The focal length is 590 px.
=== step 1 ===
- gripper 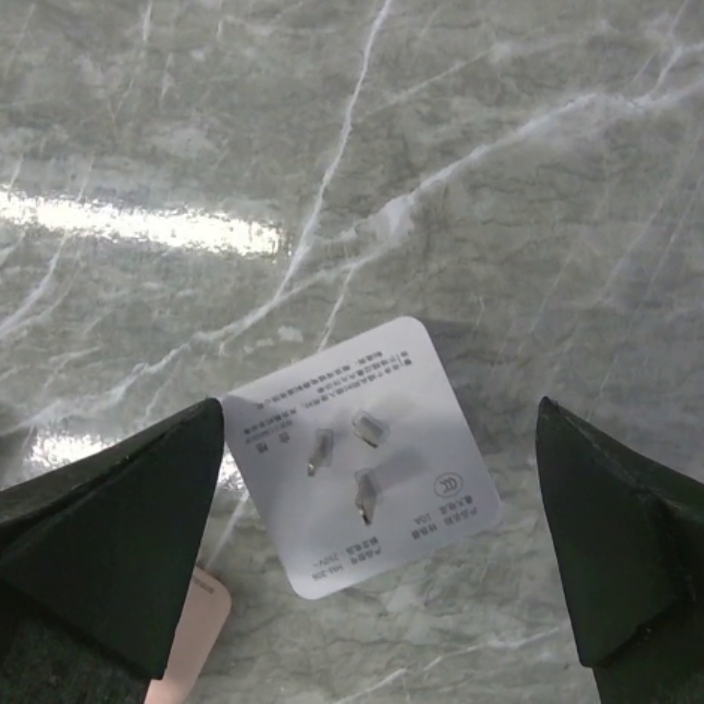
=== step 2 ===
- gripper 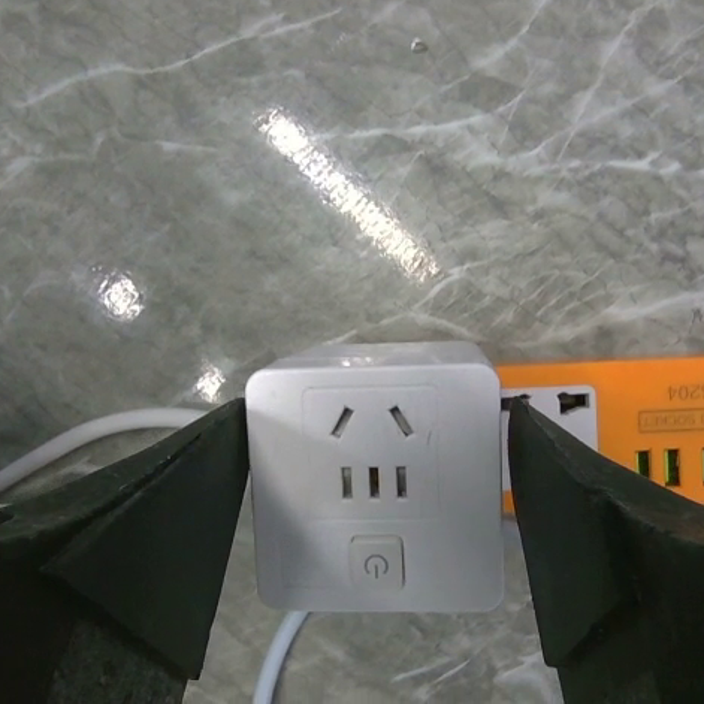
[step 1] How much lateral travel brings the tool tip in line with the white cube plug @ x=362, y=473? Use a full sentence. The horizontal offset in the image from the tool tip to the white cube plug @ x=362, y=473 is 0.3 centimeters left.
